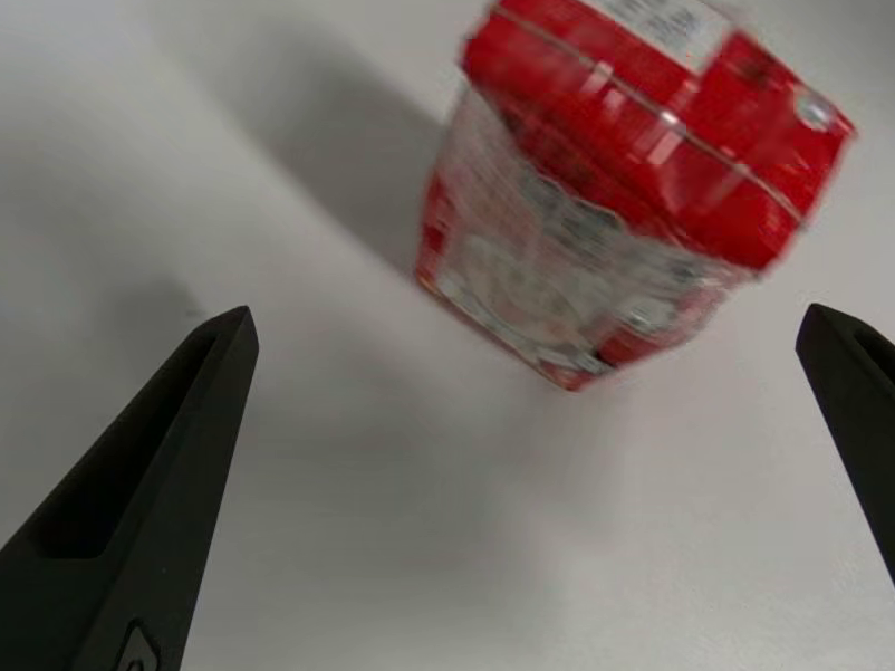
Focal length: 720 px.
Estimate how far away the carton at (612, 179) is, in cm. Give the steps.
True size: about 4.6 cm
Edges: (459, 65), (749, 281)
Apparent size = sqrt((749 - 459)^2 + (281 - 65)^2) = 362 px
Depth = focal length * true size / apparent size = 720 * 4.6 / 362 = 9.1 cm
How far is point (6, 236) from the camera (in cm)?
16.4
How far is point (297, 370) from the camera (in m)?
0.164
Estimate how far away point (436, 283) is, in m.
0.160
